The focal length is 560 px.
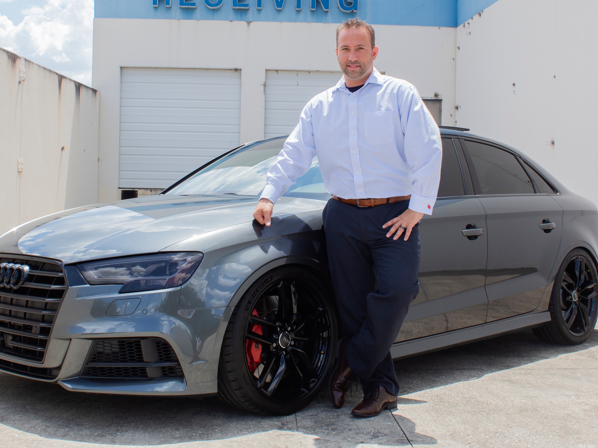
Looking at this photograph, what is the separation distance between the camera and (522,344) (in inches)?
170

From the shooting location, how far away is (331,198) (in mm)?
2811

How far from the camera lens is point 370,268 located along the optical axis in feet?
9.01

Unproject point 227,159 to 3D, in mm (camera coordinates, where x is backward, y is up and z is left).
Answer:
(-3978, 457, 507)

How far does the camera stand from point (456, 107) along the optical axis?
12537 mm

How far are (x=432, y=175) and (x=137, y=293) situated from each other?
1.37 m

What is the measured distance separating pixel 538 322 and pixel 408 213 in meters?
1.90

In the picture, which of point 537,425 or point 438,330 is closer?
point 537,425

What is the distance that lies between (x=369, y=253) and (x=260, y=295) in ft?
1.86

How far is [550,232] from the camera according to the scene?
3904mm

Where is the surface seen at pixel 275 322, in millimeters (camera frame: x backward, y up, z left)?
(-2643, -464, 109)

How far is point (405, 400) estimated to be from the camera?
2957 millimetres

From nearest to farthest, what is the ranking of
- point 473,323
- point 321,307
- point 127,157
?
point 321,307
point 473,323
point 127,157

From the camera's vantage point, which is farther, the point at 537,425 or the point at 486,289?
the point at 486,289

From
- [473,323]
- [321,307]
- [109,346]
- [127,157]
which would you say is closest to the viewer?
[109,346]

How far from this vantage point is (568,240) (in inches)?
159

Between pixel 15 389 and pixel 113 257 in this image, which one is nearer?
pixel 113 257

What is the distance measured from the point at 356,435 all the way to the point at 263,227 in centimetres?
101

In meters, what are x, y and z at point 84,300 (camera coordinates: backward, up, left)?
(-2.26, -0.31, 0.87)

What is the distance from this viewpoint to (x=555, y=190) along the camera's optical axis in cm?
423

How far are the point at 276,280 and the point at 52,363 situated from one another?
1.01 metres

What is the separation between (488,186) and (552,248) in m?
0.70

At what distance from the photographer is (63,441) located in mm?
2293
